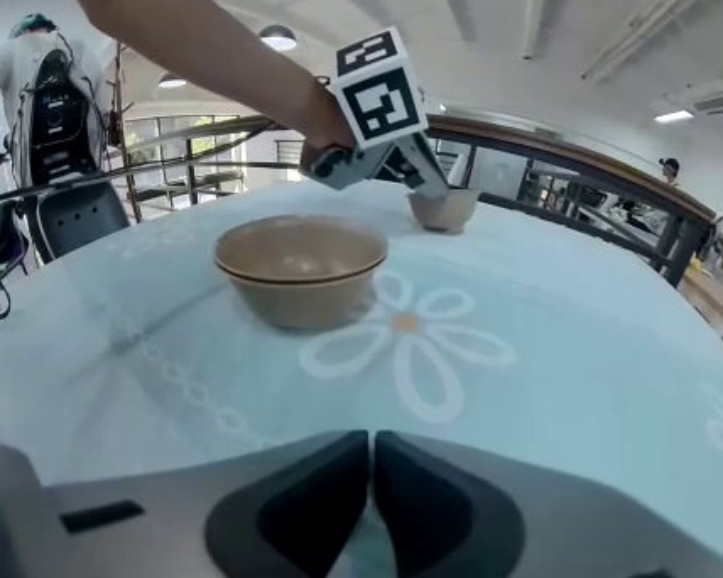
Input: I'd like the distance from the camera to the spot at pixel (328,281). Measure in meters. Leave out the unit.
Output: 0.152
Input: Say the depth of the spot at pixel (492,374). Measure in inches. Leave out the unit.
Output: 5.8
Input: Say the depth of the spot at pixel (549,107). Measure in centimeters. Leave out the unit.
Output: 420.6
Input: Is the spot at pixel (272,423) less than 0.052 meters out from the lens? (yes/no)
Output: No.
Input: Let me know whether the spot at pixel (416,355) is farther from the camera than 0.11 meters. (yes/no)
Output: Yes.
